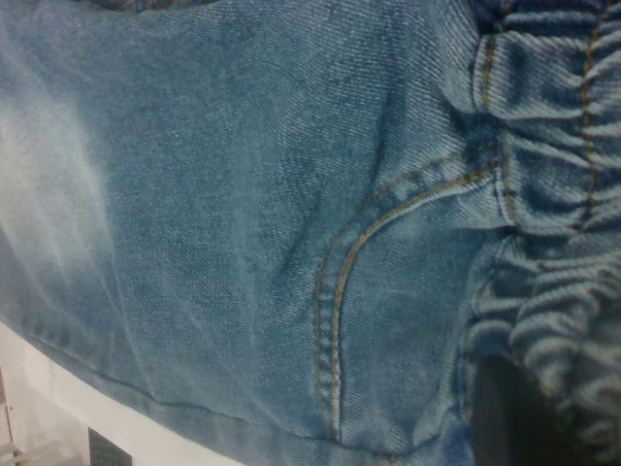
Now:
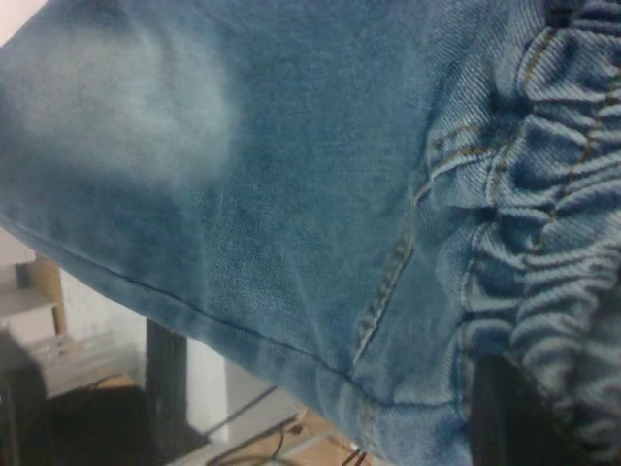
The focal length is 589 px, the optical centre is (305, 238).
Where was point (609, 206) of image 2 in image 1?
out of view
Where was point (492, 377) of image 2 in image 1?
on the gripper
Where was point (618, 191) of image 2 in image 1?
out of view
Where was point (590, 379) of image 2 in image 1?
on the gripper
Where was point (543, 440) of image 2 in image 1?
on the gripper
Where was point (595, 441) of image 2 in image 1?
on the gripper
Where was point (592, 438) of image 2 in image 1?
on the gripper
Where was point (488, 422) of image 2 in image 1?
on the gripper
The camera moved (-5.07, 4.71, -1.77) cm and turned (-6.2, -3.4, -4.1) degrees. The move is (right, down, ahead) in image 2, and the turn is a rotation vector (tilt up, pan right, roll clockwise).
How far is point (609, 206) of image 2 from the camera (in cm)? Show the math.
In image 1: out of view, so can't triangulate
Depth ~ 12.1 cm
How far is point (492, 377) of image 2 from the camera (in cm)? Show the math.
In image 1: it moves with the camera, so can't triangulate
Depth ~ 10.9 cm
